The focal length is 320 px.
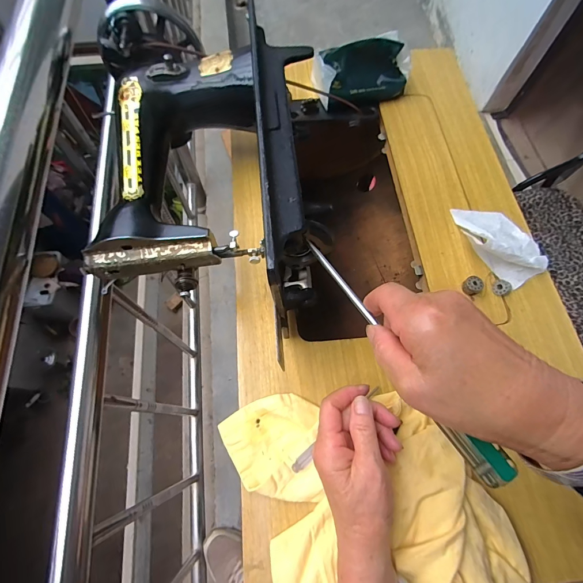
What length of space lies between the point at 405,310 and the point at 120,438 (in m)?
0.784

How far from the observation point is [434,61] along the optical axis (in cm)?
59.7

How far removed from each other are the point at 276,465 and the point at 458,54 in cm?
196.6

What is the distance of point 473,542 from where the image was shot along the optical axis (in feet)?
0.962

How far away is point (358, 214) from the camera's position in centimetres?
69.6

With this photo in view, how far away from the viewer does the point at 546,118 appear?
1.347 meters

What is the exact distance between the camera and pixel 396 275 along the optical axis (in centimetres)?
62.2

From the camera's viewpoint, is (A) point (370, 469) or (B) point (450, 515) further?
(B) point (450, 515)

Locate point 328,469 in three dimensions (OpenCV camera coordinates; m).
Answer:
(0.030, 0.148, 0.267)

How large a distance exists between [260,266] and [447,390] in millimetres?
291

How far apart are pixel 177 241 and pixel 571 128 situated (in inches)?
65.69

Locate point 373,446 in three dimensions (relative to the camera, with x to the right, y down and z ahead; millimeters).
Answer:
(69, 131, 271)

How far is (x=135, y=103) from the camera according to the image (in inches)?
14.98

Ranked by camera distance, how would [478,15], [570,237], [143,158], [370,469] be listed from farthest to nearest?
[478,15] → [570,237] → [143,158] → [370,469]

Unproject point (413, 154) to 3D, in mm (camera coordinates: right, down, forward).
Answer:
(197, -222, 520)

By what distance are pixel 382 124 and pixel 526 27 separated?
121.6 cm

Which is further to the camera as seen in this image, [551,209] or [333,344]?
[551,209]

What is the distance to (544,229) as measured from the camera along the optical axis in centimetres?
84.8

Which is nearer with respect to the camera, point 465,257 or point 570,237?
point 465,257

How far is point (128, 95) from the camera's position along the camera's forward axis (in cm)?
38.4

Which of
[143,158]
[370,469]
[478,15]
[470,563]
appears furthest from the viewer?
[478,15]

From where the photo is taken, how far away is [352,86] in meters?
0.542

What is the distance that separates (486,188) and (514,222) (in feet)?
0.229
